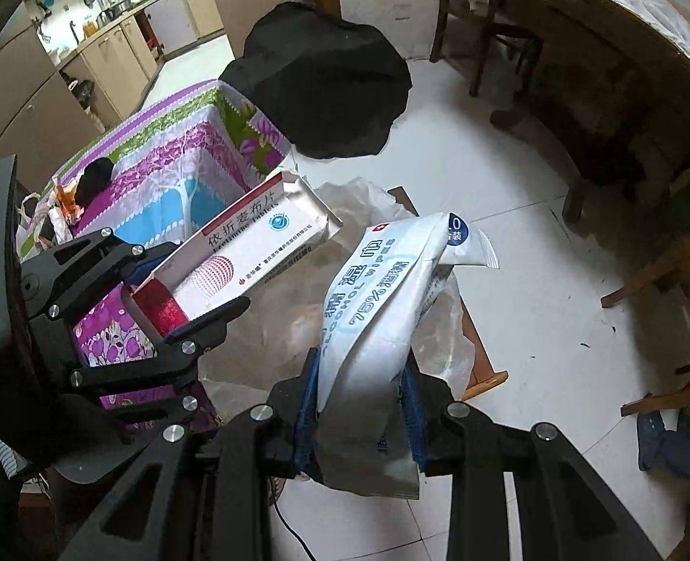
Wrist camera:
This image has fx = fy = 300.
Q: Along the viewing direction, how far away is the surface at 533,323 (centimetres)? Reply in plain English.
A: It's about 67.9 centimetres away.
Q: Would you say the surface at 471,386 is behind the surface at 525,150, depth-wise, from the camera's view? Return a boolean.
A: false
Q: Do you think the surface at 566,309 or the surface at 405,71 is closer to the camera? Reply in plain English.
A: The surface at 566,309, by the look of it.
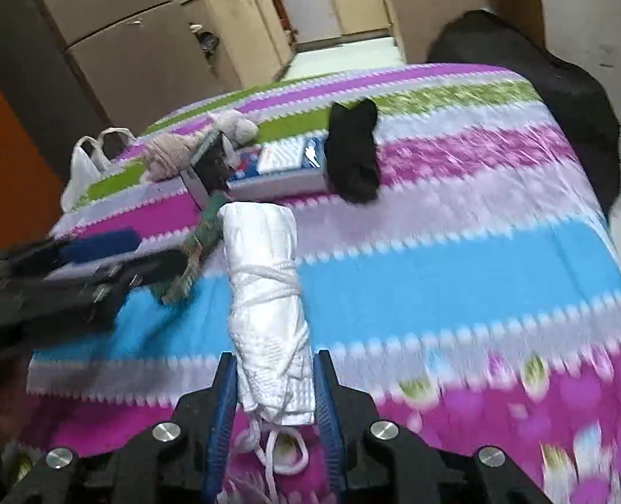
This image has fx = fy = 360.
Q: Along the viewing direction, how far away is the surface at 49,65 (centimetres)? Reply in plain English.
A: It's about 66.2 centimetres away.
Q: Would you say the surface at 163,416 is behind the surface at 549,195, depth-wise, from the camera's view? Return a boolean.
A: false
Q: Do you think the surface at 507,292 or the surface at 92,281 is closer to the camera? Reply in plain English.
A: The surface at 92,281, by the look of it.
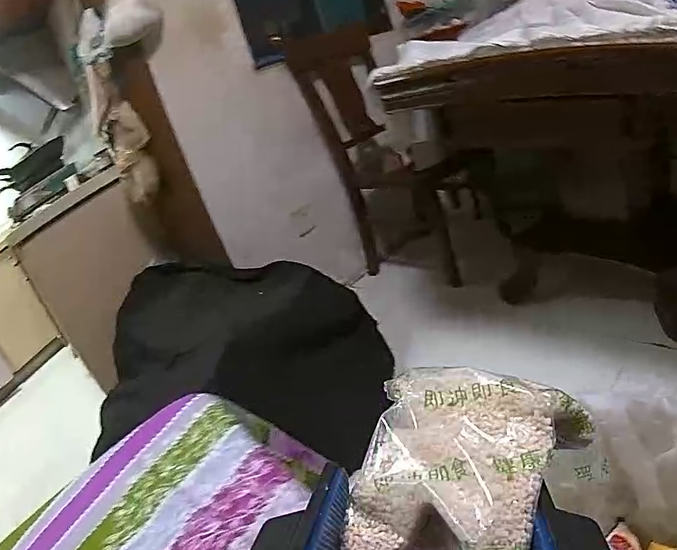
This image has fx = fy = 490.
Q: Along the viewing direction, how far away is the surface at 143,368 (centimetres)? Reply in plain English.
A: It's about 132.4 centimetres away.
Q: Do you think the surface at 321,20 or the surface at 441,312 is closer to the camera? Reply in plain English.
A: The surface at 441,312, by the look of it.
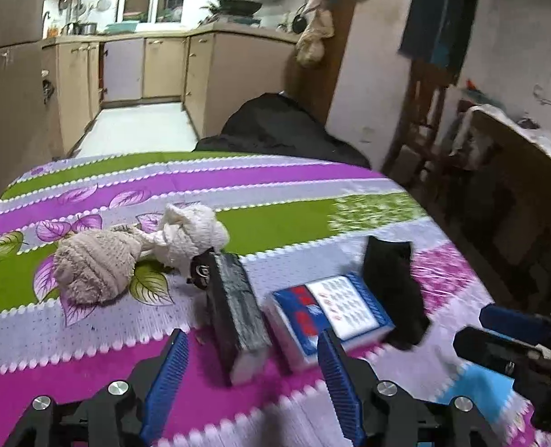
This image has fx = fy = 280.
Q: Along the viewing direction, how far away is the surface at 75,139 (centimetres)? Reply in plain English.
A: It's about 141.8 centimetres away.
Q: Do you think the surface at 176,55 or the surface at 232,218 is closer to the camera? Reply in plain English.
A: The surface at 232,218, by the look of it.
